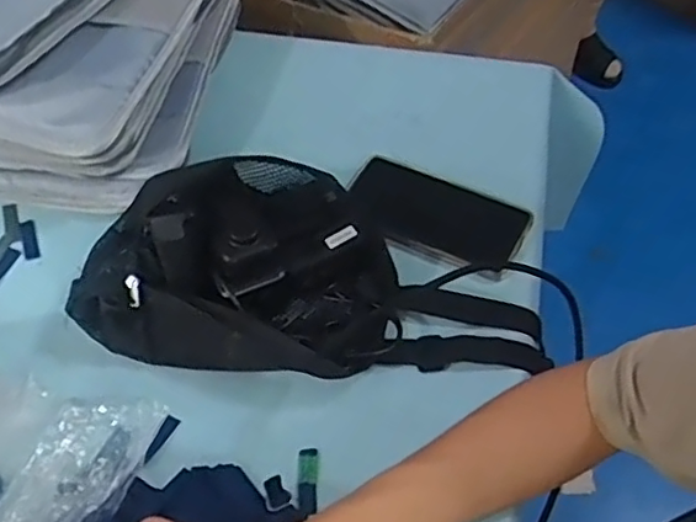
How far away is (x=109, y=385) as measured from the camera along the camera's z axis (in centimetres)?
56.3

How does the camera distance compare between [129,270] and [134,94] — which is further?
[134,94]

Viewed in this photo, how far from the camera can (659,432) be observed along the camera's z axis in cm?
43.4

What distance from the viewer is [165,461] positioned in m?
0.521

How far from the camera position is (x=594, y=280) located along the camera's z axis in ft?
5.873

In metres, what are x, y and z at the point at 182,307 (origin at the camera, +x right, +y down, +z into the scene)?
(-0.122, 0.034, 0.535)

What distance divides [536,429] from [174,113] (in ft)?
1.467

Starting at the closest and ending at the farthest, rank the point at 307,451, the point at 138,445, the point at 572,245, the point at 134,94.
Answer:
the point at 138,445, the point at 307,451, the point at 134,94, the point at 572,245

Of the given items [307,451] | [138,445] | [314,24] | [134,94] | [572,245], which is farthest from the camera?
[572,245]

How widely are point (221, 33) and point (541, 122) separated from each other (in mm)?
357

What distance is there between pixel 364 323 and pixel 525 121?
0.330m

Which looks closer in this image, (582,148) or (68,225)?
(68,225)

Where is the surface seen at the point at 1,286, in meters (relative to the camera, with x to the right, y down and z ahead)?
(-0.298, 0.022, 0.625)

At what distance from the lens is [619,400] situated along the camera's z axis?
462mm

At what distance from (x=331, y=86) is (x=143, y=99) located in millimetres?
225

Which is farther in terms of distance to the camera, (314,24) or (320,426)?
(314,24)

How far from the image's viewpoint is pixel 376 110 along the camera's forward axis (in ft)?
2.500

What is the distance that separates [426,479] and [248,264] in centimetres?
21.3

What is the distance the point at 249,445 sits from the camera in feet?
1.721

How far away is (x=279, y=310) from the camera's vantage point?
59.1 centimetres

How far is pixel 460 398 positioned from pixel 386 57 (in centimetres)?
41.0

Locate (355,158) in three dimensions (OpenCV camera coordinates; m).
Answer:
(0.008, -0.113, 0.789)

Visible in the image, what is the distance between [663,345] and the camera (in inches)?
18.37
